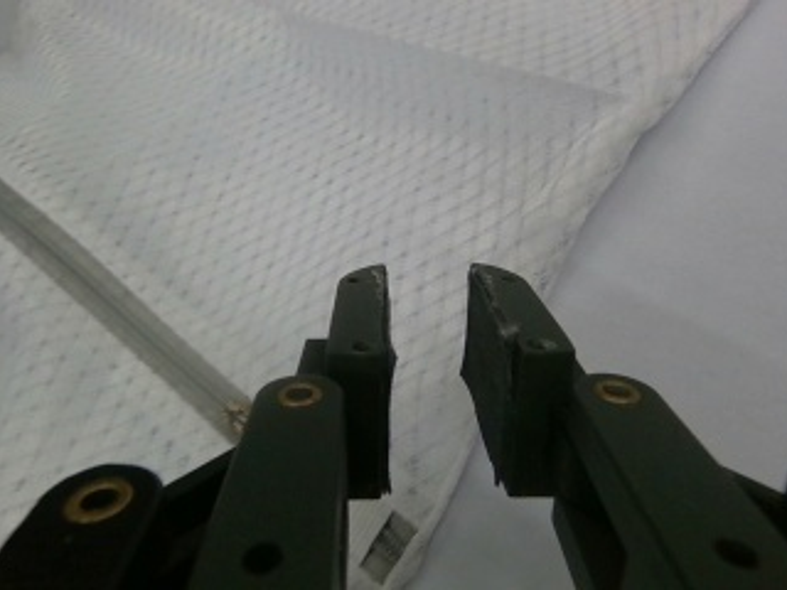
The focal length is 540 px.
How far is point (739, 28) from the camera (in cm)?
16.3
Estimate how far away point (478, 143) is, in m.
0.168
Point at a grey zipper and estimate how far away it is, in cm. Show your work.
Position in the image: (40, 239)
Edge pixels: (64, 291), (93, 259)
Size in the image = √((93 − 64)² + (291 − 259)²) = 43 px
Actual size ≈ 1.4 cm
Distance from the camera = focal length × actual size ÷ size in the image = 540 × 1.4 ÷ 43 = 17.6 cm
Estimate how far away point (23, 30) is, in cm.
27.1
